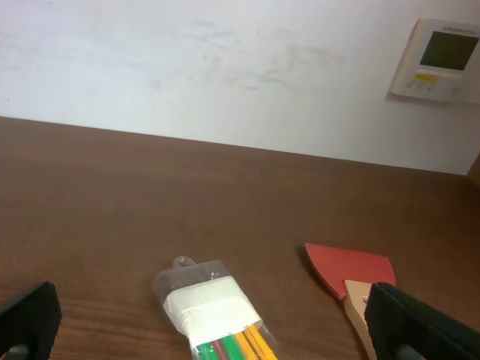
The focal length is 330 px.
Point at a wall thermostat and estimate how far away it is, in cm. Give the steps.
Position in the image: (451, 57)
Edges: (436, 99), (448, 21)
Apparent size = √((448 - 436)² + (99 - 21)²) = 79 px
Physical size ≈ 12.8 cm
Distance from the camera = focal length × physical size / apparent size = 330 × 12.8 / 79 = 53.5 cm
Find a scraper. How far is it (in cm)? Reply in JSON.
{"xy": [351, 272], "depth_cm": 34.6}
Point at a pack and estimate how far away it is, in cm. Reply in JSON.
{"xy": [214, 312], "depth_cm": 25.6}
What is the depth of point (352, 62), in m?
0.56
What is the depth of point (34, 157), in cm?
49.0
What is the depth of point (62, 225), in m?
0.37
